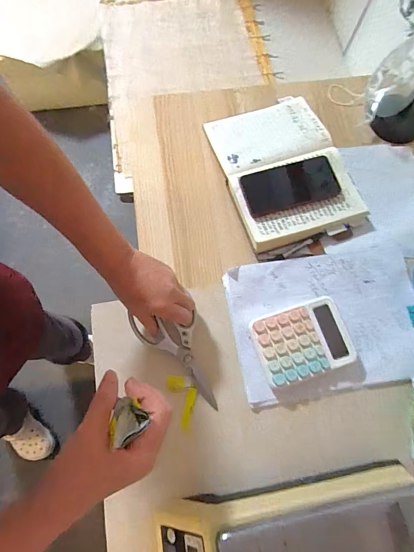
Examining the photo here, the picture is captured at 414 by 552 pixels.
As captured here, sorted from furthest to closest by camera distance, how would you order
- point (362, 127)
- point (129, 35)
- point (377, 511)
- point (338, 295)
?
1. point (129, 35)
2. point (362, 127)
3. point (338, 295)
4. point (377, 511)

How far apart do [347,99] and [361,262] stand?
0.362m

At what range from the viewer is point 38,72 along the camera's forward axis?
1352 mm

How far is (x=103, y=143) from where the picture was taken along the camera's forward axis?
1.380 meters

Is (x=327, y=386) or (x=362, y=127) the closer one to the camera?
(x=327, y=386)

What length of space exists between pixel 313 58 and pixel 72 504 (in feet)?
4.524

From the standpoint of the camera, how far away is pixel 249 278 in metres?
0.508

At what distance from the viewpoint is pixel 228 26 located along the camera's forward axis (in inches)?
41.26

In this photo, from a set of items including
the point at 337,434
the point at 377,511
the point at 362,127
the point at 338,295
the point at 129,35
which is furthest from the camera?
the point at 129,35

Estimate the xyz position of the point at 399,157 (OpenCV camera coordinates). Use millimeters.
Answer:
(366, -224, 596)

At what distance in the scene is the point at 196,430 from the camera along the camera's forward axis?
0.451 metres

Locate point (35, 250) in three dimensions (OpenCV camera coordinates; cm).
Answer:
(-65.2, -9.9, 119.7)

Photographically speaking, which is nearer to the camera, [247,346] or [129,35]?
[247,346]

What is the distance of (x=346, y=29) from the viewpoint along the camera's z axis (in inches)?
44.03

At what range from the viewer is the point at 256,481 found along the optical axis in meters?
0.418

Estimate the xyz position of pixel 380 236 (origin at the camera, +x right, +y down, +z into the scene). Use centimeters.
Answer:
(30.0, -6.7, 54.3)

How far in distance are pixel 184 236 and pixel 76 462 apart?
15.73 inches

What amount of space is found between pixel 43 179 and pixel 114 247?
10.5 centimetres

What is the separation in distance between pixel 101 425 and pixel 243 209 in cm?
38.4

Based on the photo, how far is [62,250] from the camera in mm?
1213

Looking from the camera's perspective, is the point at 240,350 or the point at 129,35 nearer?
the point at 240,350

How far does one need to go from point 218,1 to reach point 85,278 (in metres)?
1.076

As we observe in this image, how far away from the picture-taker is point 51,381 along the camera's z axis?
1095mm
